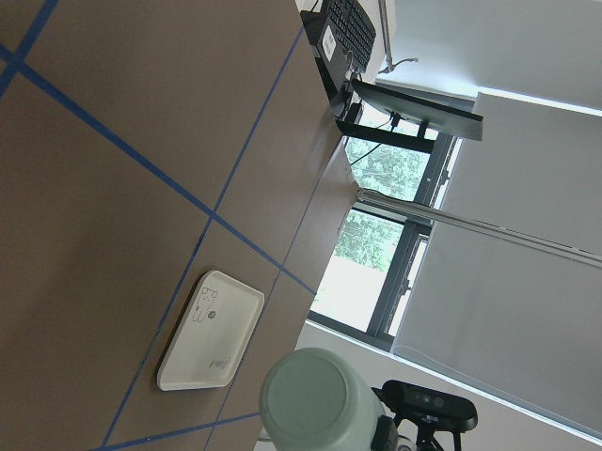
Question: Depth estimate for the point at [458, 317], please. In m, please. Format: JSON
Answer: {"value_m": 2.30}

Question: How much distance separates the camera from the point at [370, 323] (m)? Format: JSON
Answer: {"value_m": 2.63}

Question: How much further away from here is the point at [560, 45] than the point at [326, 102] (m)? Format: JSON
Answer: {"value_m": 0.98}

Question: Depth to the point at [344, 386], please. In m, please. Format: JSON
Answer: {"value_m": 0.38}

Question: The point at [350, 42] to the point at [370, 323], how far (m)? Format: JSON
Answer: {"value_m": 1.78}

